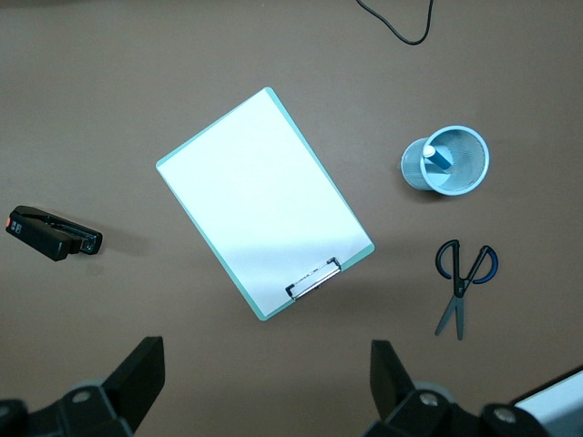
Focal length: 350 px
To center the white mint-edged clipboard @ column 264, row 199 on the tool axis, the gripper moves 0.032 metres left and 0.045 metres up.
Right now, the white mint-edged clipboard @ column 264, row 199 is 0.408 metres from the gripper tips.
